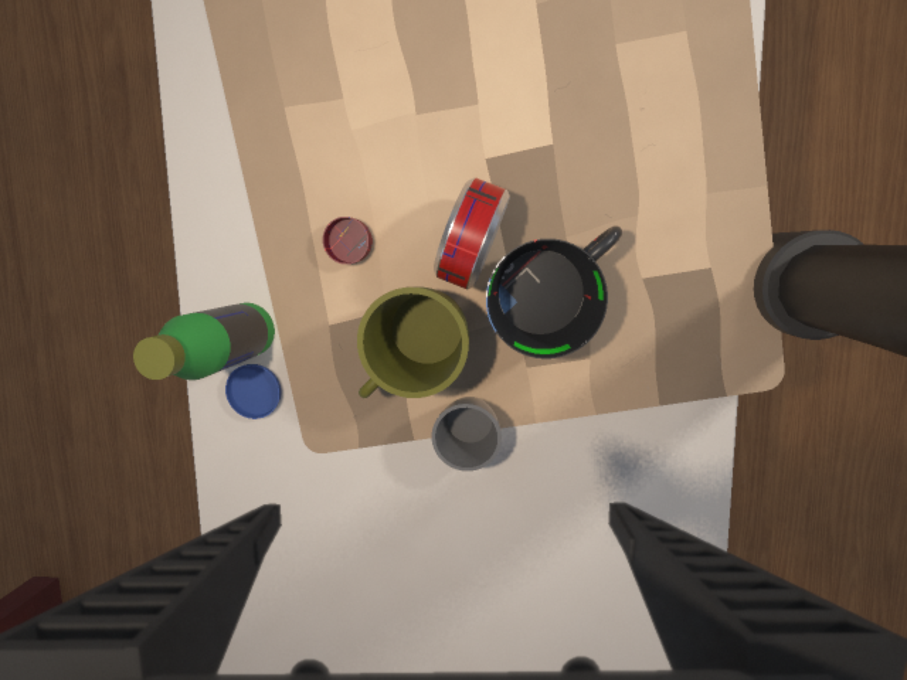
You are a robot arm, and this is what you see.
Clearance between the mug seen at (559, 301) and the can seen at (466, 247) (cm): 1.0
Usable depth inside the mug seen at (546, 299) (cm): 6.9
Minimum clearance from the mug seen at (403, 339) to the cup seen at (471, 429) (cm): 2.4
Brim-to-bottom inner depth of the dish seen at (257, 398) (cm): 0.7
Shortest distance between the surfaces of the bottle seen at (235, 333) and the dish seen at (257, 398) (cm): 0.6
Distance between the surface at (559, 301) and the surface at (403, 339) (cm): 14.4
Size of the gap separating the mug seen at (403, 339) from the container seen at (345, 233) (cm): 4.6
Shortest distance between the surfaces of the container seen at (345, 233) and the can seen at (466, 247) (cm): 6.6
